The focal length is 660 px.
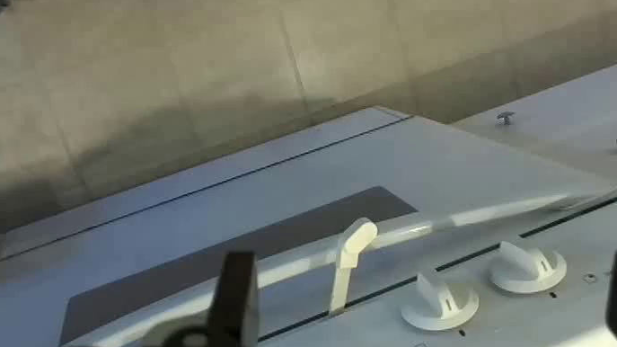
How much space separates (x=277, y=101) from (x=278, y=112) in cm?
2.3

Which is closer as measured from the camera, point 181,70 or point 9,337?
point 9,337

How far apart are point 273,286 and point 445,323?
6.91 inches

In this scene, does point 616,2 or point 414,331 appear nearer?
point 414,331

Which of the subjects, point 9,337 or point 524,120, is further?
point 524,120

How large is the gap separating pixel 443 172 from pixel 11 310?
0.549 meters

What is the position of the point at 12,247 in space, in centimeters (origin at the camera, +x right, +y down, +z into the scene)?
(-49.5, 12.4, 110.0)

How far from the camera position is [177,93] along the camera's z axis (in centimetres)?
125.6

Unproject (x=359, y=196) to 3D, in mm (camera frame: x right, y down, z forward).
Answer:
(63, 29, 814)

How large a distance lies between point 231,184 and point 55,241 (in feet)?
0.971

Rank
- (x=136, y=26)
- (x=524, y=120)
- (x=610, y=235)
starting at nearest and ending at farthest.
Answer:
1. (x=610, y=235)
2. (x=524, y=120)
3. (x=136, y=26)

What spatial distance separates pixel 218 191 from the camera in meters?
1.047

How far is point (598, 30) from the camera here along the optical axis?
4.665 ft

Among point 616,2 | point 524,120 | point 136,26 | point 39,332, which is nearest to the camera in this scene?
point 39,332

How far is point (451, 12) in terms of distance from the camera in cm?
133.7

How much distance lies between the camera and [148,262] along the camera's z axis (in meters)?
0.825

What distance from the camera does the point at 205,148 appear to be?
1289 millimetres

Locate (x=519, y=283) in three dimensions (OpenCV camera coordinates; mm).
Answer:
(158, 82, 489)

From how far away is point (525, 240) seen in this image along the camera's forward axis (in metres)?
0.504

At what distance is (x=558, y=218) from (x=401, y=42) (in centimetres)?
81.3

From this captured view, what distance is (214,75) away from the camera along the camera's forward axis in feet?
4.148

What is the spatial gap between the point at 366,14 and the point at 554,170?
27.40 inches

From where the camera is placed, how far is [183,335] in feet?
0.375
